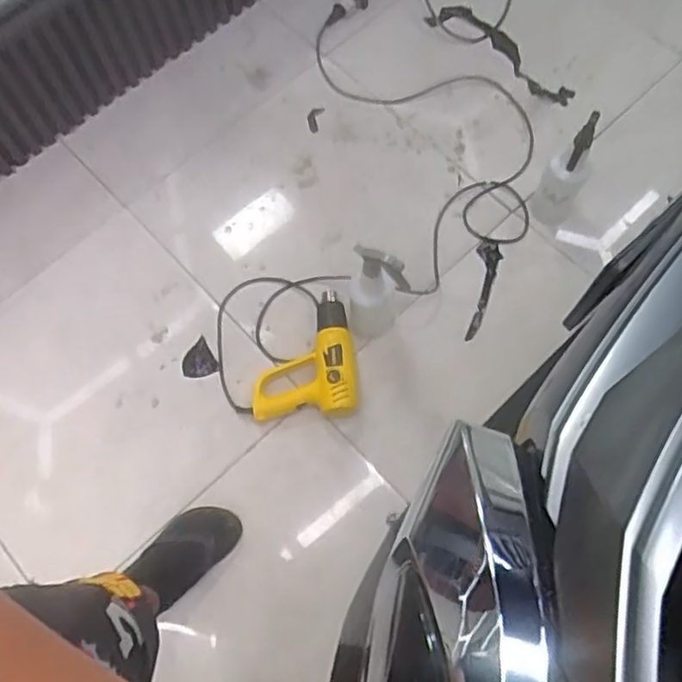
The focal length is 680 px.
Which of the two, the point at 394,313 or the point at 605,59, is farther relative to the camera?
the point at 605,59

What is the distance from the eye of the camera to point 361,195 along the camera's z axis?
58.38 inches

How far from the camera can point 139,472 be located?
1401mm

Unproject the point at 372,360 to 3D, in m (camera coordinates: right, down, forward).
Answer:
(0.064, 0.039, 1.370)

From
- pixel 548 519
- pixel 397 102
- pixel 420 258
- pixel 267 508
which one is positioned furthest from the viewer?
pixel 397 102

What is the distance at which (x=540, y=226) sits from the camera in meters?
1.439

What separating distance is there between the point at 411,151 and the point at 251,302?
50.0cm

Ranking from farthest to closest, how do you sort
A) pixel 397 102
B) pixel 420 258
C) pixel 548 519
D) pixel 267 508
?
pixel 397 102 → pixel 420 258 → pixel 267 508 → pixel 548 519

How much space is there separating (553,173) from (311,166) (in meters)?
0.518

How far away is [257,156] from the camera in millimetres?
1571

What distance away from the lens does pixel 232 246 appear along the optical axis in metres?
1.568

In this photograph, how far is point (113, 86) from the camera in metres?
1.556

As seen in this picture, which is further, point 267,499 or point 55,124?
point 55,124

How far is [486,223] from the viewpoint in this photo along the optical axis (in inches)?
56.89

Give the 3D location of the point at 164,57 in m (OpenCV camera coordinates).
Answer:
(-0.416, -0.670, 1.599)

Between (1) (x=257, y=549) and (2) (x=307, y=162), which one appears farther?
(2) (x=307, y=162)

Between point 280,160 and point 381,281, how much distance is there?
19.63 inches

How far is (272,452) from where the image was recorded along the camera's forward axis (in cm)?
129.4

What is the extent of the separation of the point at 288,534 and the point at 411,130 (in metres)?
0.971

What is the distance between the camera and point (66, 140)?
155.2 cm

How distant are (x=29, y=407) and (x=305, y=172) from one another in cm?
77.0

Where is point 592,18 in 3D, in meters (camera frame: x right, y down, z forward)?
(0.579, -0.742, 1.557)

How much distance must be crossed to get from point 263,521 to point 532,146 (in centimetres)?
98.6
